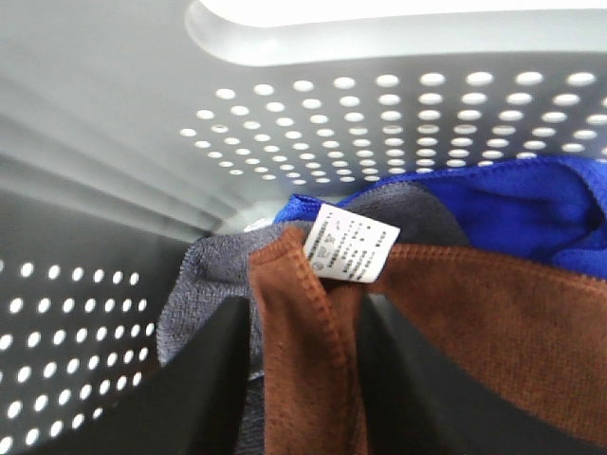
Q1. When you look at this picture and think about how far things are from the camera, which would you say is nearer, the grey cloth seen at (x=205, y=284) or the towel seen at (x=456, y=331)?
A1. The towel.

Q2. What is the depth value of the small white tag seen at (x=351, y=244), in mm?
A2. About 149 millimetres.

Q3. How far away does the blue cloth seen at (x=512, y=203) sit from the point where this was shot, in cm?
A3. About 17.0 centimetres.

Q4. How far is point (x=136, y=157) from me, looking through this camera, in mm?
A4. About 150 millimetres.

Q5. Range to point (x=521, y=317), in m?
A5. About 0.134 metres.

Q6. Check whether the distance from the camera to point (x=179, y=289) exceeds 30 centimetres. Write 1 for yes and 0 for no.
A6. 0

